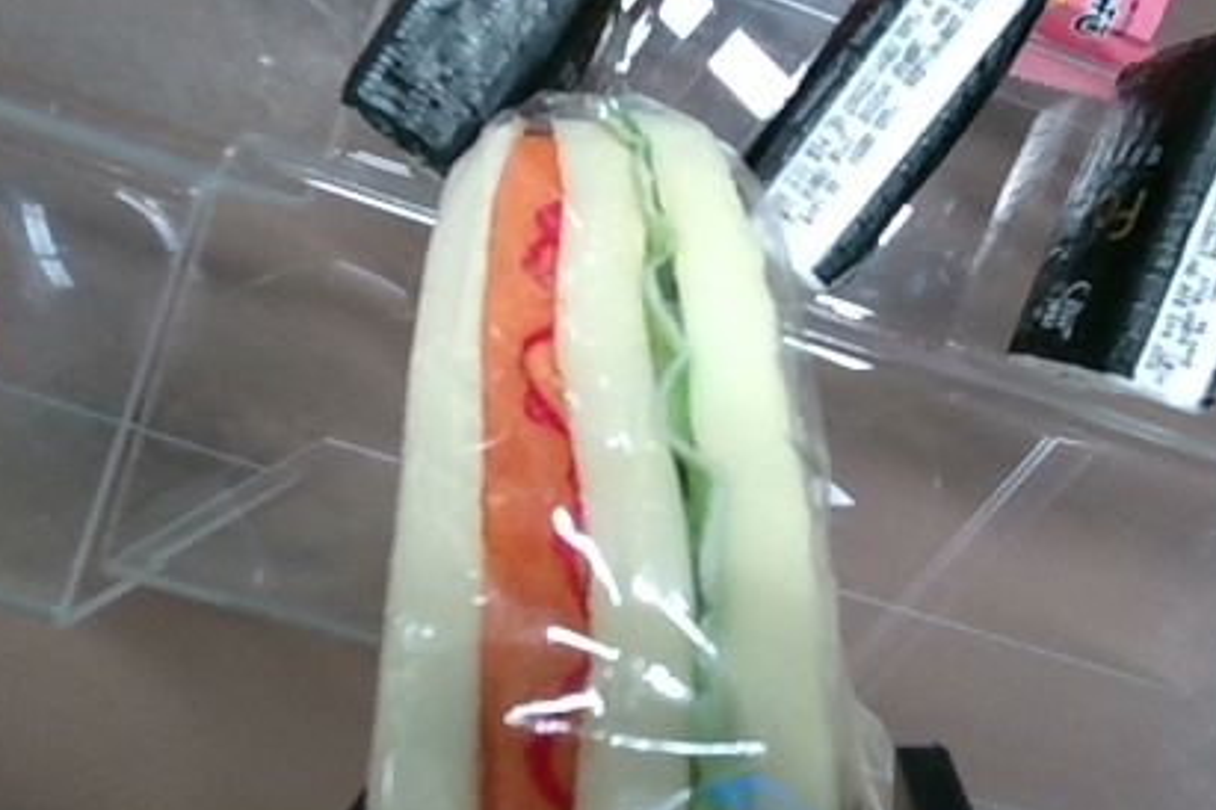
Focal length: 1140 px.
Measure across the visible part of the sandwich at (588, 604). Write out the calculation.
True size ≈ 5.2 cm
Edges: (388, 598), (835, 613)
Apparent size = √((835 − 388)² + (613 − 598)²) = 447 px
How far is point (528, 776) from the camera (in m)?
0.122
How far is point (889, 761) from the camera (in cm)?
15.4
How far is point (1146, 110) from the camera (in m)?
0.237
